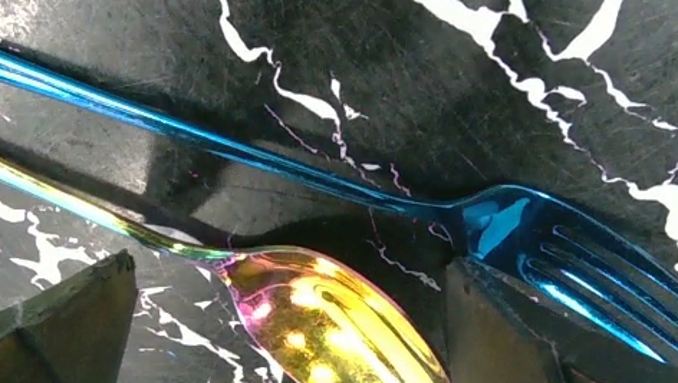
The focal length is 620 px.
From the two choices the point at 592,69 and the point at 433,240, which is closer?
the point at 592,69

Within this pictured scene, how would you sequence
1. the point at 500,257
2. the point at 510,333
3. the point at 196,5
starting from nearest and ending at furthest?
the point at 510,333, the point at 196,5, the point at 500,257

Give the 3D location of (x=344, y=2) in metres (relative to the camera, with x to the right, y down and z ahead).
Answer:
(0.001, -0.035, 0.115)

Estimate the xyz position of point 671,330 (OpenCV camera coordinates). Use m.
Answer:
(0.083, 0.035, 0.158)

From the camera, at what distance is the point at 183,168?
140mm

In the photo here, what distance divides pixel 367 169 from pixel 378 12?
0.117ft

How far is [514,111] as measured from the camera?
12.5cm

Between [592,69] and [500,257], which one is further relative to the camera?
[500,257]

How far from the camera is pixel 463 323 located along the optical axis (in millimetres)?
124

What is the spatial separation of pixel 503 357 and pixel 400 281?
58mm

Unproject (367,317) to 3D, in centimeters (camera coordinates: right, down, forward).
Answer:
(0.6, 2.9, 14.5)

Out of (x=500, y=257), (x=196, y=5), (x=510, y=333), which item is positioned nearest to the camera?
(x=510, y=333)

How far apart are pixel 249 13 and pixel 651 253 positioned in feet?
0.341

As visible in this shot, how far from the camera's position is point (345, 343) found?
0.489ft

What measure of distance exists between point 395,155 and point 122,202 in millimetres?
66

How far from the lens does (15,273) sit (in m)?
0.166

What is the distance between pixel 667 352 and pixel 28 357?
15.0cm

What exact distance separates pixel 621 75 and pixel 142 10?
9.2 cm

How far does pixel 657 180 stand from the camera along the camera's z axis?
132 millimetres

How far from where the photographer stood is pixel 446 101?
12.5cm

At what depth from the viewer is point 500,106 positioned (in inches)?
4.92

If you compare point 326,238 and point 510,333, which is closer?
point 510,333

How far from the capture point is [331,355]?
0.498ft
